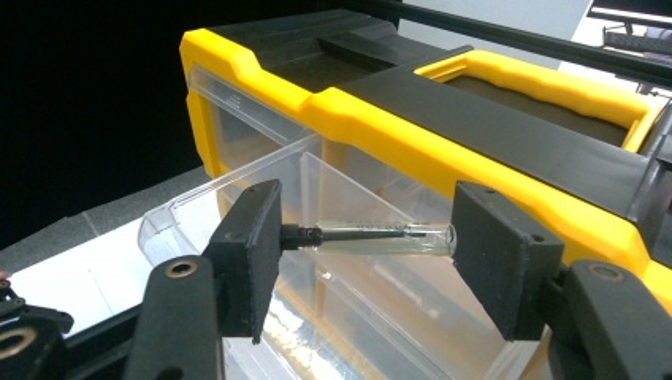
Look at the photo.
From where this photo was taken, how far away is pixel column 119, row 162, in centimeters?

132.6 centimeters

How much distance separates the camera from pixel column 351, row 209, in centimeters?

15.5 centimeters

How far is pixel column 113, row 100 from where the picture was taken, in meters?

1.188 meters

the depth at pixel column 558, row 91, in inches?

7.8 inches

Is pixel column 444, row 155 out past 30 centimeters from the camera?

no

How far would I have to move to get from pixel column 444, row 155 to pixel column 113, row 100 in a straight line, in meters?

1.371 meters

